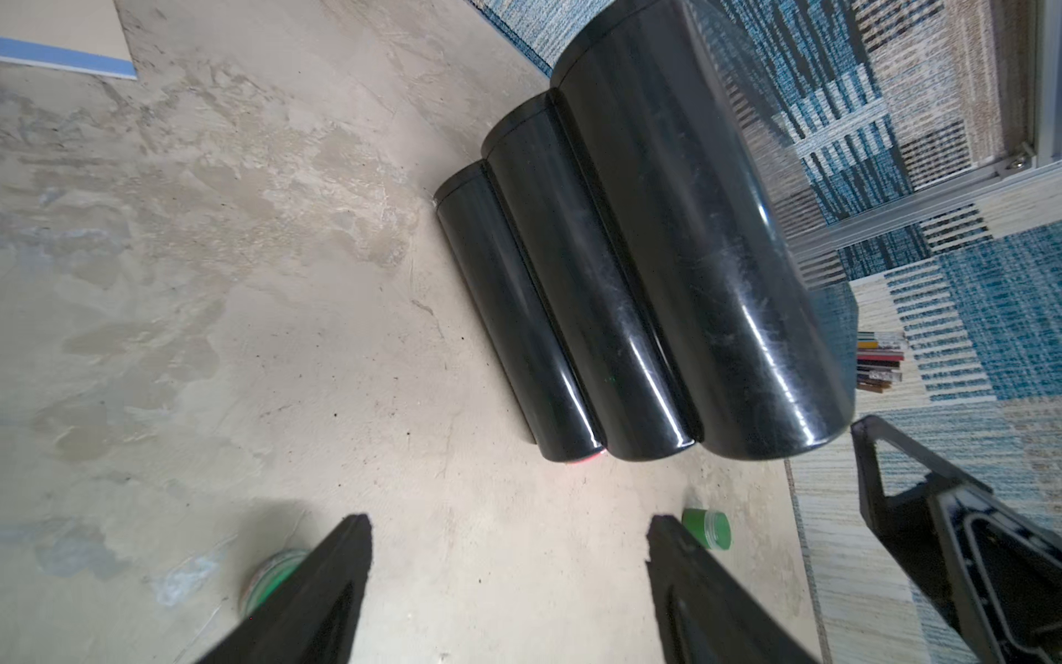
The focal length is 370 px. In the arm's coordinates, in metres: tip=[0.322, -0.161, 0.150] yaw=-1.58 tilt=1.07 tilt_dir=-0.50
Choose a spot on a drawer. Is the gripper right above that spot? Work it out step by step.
Drawer: pixel (631, 276)
Spot straight below the gripper: (344, 516)
Error right in the image ≈ 0.086 m
Error up in the image ≈ 0.106 m
Image right, in the arm's axes = (cos(yaw), sin(yaw)) = (cos(-1.58), sin(-1.58)) = (-0.009, -1.000)
Image up, in the arm's axes = (-sin(yaw), cos(yaw)) = (1.000, -0.009)
Move = error right * image right + error up * image up = 0.086 * (-0.009, -1.000) + 0.106 * (1.000, -0.009) = (0.105, -0.087) m
Target = tip + move = (0.322, -0.161) + (0.105, -0.087) = (0.427, -0.248) m
Distance to move = sqrt(0.105^2 + (-0.087)^2) = 0.136 m
Lined up (within 0.02 m)? 0.136 >= 0.02, so no
